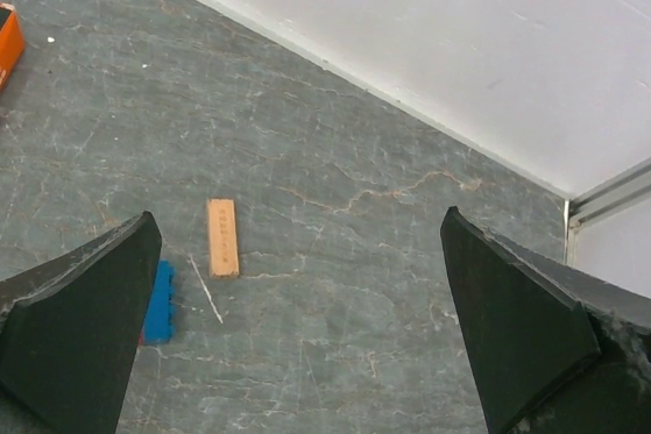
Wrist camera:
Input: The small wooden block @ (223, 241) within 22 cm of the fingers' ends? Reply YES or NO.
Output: NO
